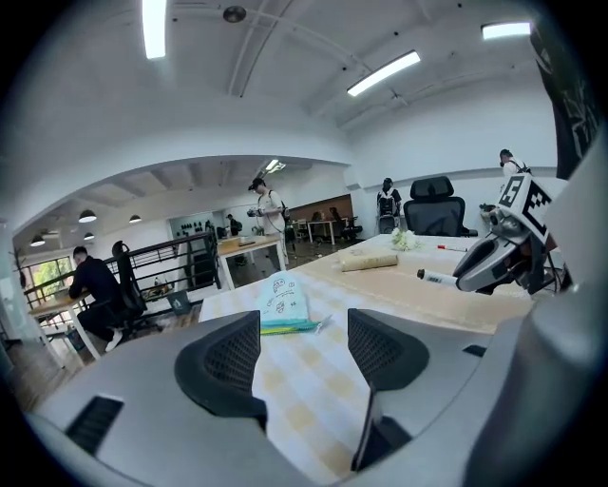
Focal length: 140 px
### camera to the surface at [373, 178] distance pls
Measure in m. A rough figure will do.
Roughly 3.3 m.

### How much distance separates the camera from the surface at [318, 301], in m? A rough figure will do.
Close to 0.4 m.

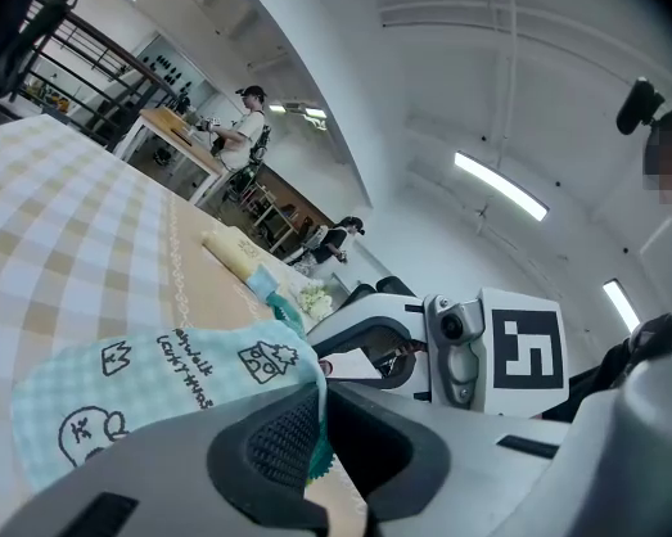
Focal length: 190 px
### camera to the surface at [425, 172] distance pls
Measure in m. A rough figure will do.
Roughly 3.7 m.

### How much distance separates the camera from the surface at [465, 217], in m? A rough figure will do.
Close to 3.4 m.

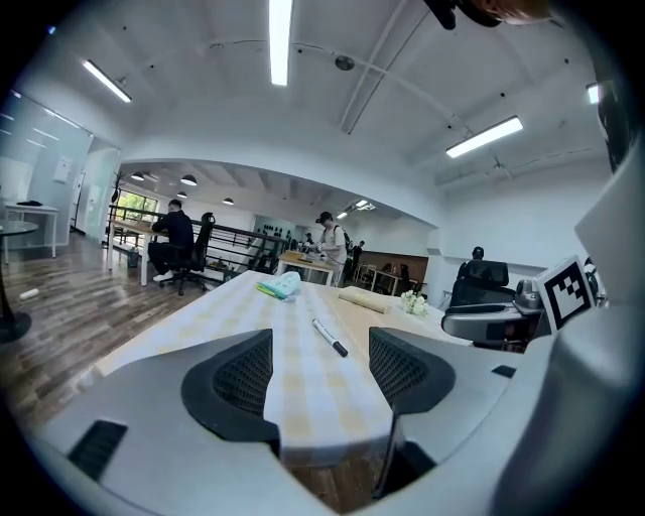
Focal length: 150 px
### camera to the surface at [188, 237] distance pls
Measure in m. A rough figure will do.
Roughly 1.8 m.

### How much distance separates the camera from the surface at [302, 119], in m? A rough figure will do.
Close to 2.6 m.

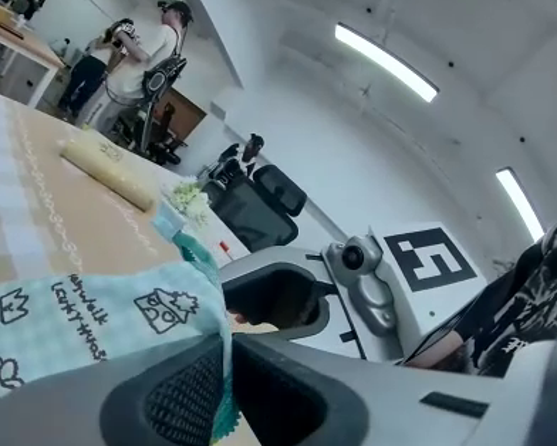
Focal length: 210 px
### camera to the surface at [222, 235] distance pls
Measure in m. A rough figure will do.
Roughly 0.8 m.

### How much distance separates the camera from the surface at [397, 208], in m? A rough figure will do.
Close to 3.5 m.

